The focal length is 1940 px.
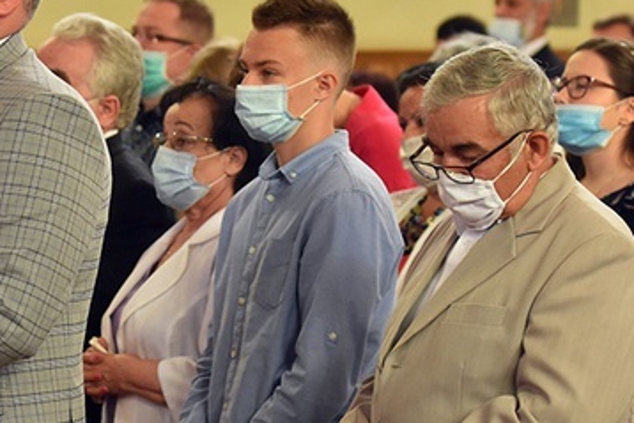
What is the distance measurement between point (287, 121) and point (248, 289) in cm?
34

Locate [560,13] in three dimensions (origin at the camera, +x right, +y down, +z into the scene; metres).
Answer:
(1.35, -1.10, 10.88)

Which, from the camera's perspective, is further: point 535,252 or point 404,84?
point 404,84

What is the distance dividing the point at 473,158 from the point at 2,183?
748 millimetres

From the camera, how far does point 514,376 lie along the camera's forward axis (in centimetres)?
301

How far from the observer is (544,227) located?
3.05 meters

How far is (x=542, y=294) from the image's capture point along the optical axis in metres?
2.98

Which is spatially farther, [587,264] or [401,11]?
[401,11]

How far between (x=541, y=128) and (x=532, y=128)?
17mm

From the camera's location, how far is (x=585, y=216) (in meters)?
3.04

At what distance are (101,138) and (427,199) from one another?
2.12m

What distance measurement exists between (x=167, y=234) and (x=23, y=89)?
1459 millimetres

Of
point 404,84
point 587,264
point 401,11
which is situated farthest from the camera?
point 401,11

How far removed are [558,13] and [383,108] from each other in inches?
223

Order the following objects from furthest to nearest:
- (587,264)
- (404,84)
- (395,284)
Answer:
(404,84) → (395,284) → (587,264)

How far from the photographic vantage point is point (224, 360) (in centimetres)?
382

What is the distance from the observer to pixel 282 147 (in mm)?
3864

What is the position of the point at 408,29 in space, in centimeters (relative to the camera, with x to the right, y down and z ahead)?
(49, -98, 1049)

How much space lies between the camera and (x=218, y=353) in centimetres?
384

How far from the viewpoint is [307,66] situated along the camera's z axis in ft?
12.7

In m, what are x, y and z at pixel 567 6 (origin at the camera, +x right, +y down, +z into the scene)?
(1.39, -1.14, 10.88)

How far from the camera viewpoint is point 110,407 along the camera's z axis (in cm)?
424

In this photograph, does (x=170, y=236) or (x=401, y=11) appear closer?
(x=170, y=236)
